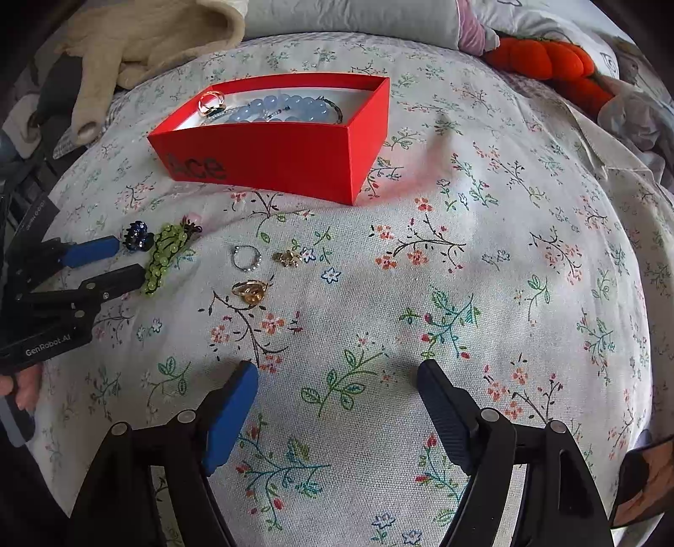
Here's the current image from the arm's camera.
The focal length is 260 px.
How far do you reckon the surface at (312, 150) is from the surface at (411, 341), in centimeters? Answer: A straight line from the surface at (312, 150) to the surface at (411, 341) would be 11.2cm long.
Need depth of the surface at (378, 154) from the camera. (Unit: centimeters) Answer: The surface at (378, 154) appears at a camera distance of 18.2cm.
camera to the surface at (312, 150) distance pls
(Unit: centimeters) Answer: The z-distance from the camera to the surface at (312, 150) is 12.4cm.
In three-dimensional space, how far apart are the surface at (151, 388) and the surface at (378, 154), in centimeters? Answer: Taking depth into account, the surface at (151, 388) and the surface at (378, 154) are 22.2cm apart.
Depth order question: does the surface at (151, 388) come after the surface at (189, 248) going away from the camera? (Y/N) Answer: N
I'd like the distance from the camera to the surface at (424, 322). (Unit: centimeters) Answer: The camera depth at the surface at (424, 322) is 12.6cm.
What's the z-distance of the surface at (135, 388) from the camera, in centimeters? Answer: Looking through the camera, the surface at (135, 388) is about 10.7cm away.
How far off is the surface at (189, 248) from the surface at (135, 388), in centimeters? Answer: From the surface at (135, 388) to the surface at (189, 248) it is 9.3cm.
